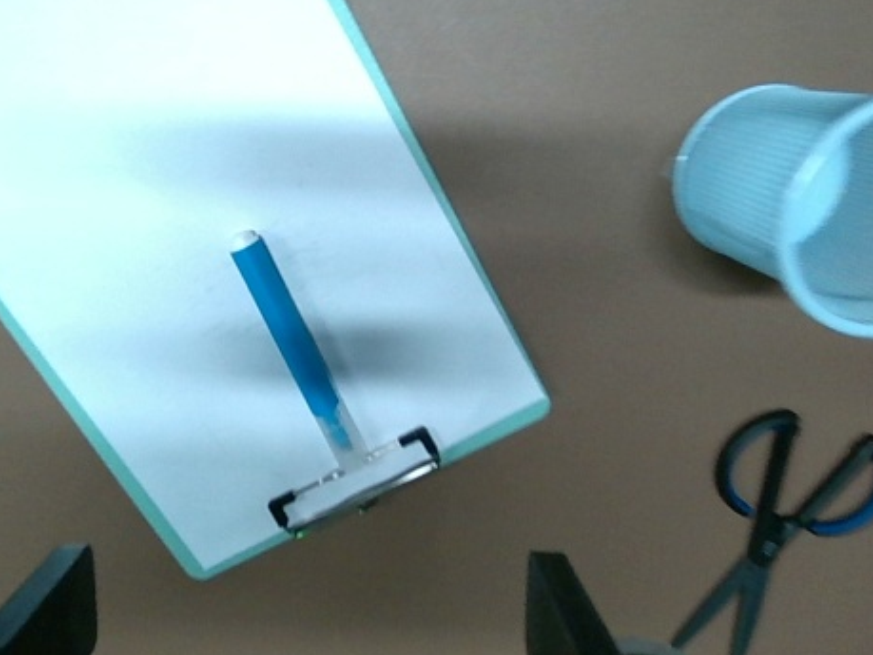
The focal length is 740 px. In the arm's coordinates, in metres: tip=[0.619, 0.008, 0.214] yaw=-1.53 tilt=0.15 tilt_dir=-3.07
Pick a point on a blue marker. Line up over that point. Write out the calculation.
Blue marker: pixel (250, 252)
Spot straight below the gripper: (336, 310)
Gap right in the image: about -0.040 m
Gap up in the image: about 0.034 m
Image right, in the arm's axes = (cos(yaw), sin(yaw)) = (cos(-1.53), sin(-1.53)) = (0.041, -0.999)
Image up, in the arm's axes = (-sin(yaw), cos(yaw)) = (0.999, 0.041)
Move = gap right * image right + gap up * image up = -0.040 * (0.041, -0.999) + 0.034 * (0.999, 0.041) = (0.032, 0.041) m
Target = tip + move = (0.619, 0.008) + (0.032, 0.041) = (0.651, 0.049) m
Length of the move = sqrt(0.032^2 + 0.041^2) = 0.052 m
Already lined up (within 0.02 m)? 0.052 >= 0.02, so no
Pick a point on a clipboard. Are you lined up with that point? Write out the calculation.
Clipboard: pixel (160, 84)
Spot straight below the gripper: (336, 310)
Gap right in the image: about -0.078 m
Gap up in the image: about 0.109 m
Image right, in the arm's axes = (cos(yaw), sin(yaw)) = (cos(-1.53), sin(-1.53)) = (0.041, -0.999)
Image up, in the arm's axes = (-sin(yaw), cos(yaw)) = (0.999, 0.041)
Move = gap right * image right + gap up * image up = -0.078 * (0.041, -0.999) + 0.109 * (0.999, 0.041) = (0.106, 0.082) m
Target = tip + move = (0.619, 0.008) + (0.106, 0.082) = (0.725, 0.090) m
Length of the move = sqrt(0.106^2 + 0.082^2) = 0.134 m
Lined up (within 0.02 m)? 0.134 >= 0.02, so no
